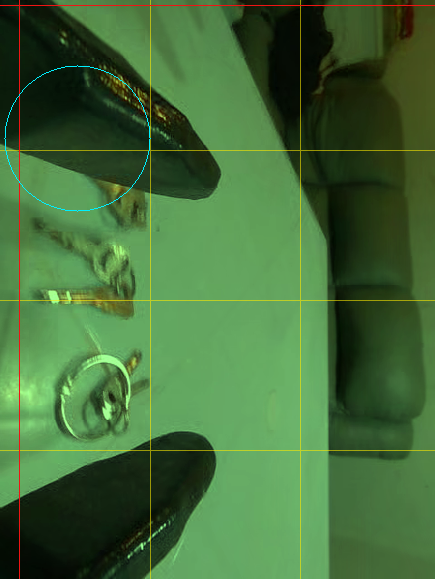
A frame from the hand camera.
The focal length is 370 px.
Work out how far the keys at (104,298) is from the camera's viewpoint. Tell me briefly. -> I'd say 19.5 cm.
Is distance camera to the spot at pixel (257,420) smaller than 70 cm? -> Yes.
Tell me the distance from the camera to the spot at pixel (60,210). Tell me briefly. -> About 17.3 cm.
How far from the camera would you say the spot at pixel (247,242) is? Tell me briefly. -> Approximately 39.6 cm.
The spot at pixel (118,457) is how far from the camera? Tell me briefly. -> About 9.0 cm from the camera.
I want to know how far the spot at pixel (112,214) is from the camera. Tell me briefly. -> Roughly 20.4 cm.
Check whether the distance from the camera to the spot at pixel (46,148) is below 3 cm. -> No.
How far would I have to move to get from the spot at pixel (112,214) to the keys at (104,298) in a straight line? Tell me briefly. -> Approximately 4.8 cm.
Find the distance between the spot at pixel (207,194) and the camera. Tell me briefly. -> About 10.0 cm.
